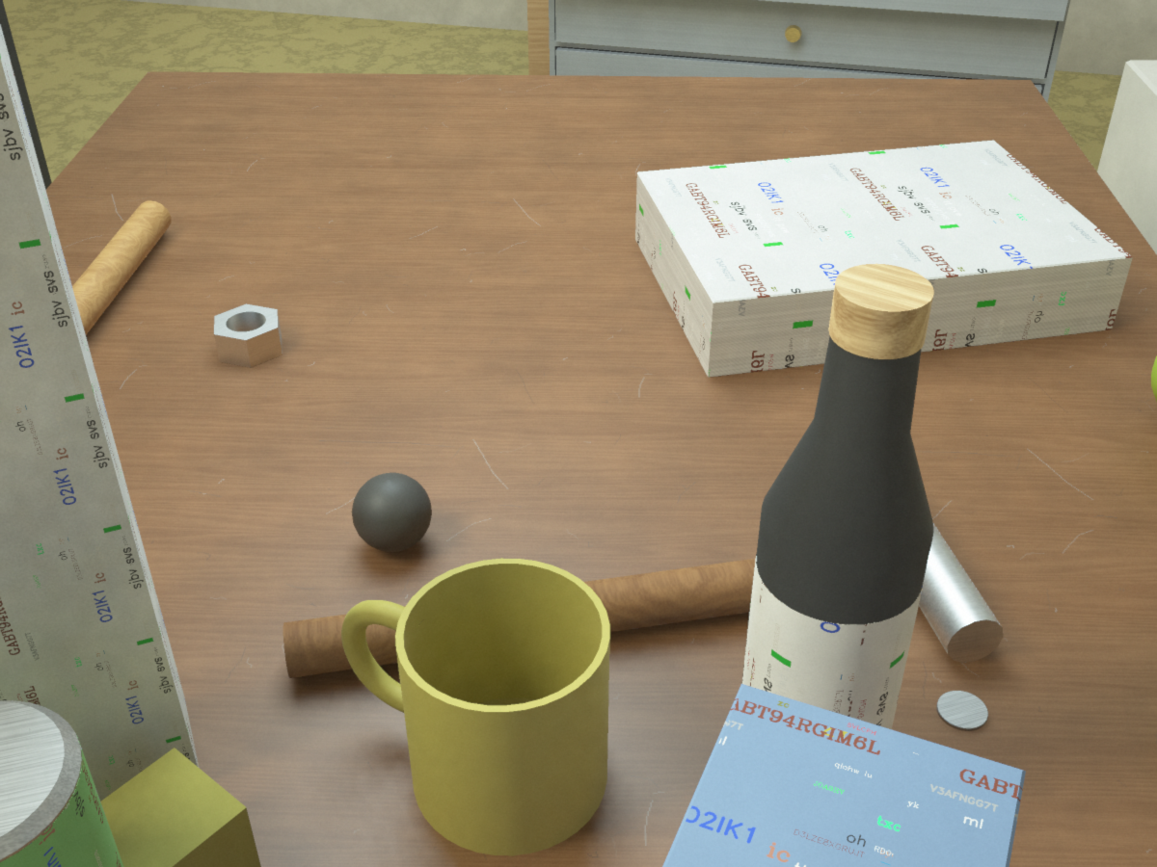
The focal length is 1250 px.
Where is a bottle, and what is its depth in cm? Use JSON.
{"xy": [848, 514], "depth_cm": 41.3}
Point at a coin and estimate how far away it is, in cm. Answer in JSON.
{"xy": [962, 710], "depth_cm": 54.8}
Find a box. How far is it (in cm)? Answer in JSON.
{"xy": [842, 212], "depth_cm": 82.6}
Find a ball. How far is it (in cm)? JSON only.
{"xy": [391, 512], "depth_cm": 61.0}
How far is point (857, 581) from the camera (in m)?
0.42
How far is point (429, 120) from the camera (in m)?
1.09
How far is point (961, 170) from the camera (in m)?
0.88
